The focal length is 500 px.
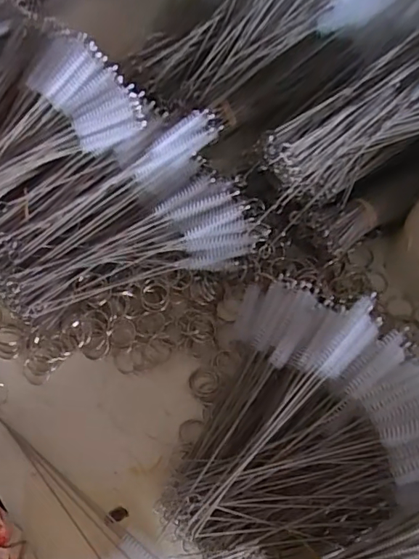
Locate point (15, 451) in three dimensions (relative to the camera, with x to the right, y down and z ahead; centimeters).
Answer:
(-15.2, 13.4, 35.5)

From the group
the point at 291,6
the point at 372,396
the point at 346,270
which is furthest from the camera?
the point at 291,6

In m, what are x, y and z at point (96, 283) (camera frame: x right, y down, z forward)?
(-0.097, 0.007, 0.421)

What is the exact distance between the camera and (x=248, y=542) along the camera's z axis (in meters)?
0.307

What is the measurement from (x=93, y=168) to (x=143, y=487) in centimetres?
27.7

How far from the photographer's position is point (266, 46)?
1.656ft

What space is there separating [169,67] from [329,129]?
0.187 m

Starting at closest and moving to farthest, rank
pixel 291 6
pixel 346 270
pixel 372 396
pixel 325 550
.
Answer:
pixel 325 550 → pixel 372 396 → pixel 346 270 → pixel 291 6

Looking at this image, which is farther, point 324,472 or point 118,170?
point 118,170

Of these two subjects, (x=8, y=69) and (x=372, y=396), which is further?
(x=8, y=69)

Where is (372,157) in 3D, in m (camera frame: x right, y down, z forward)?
(0.132, -0.092, 0.459)

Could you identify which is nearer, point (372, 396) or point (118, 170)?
point (372, 396)

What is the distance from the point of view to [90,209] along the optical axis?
449 millimetres

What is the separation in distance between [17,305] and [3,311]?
0.56 inches

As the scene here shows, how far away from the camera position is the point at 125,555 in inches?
12.31

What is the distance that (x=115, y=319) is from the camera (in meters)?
0.416

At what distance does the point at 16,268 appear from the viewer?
0.422m

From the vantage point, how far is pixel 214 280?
441 mm

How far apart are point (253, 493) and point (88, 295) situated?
21.1 centimetres

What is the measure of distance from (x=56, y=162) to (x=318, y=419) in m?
0.306

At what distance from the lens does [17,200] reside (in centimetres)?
44.1

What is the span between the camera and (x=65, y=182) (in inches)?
17.70

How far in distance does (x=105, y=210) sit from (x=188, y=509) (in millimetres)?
264
